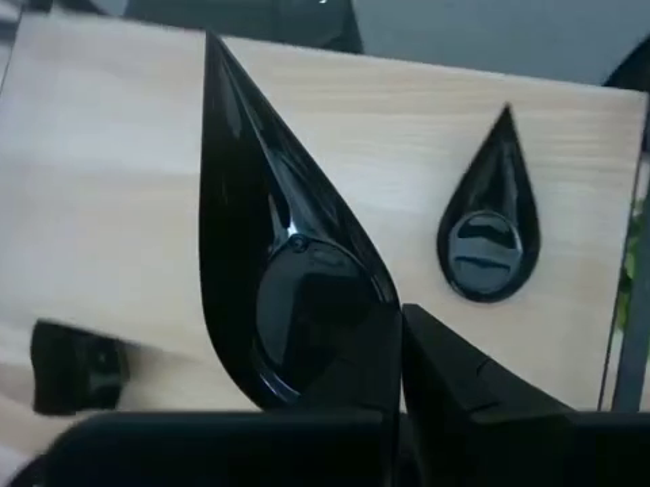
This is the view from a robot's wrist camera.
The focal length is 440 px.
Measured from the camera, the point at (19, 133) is 0.313 m away.
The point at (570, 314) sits 0.219 m from the camera.
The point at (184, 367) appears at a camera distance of 0.424 m.
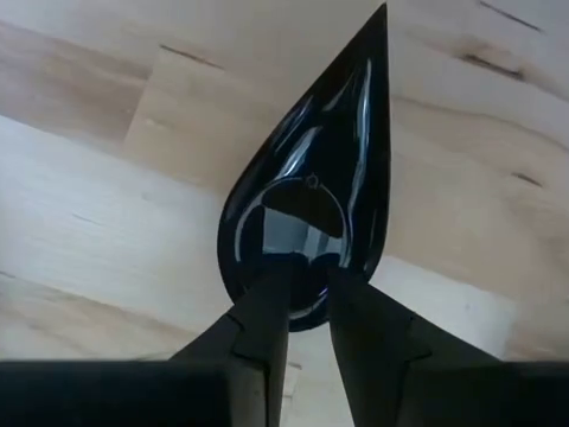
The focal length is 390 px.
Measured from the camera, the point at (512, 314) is 0.143 m away.
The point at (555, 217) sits 0.147 m from the camera.
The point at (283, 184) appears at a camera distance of 0.121 m.
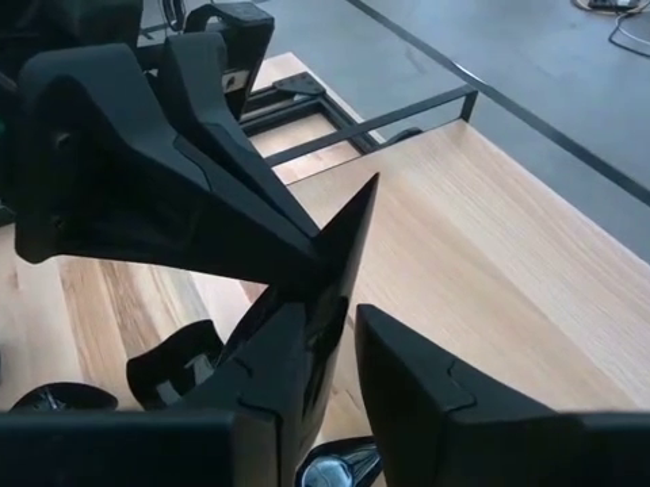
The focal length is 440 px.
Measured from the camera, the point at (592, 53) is 2.445 m away.
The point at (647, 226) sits 1.706 m from the camera.
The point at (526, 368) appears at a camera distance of 0.265 m.
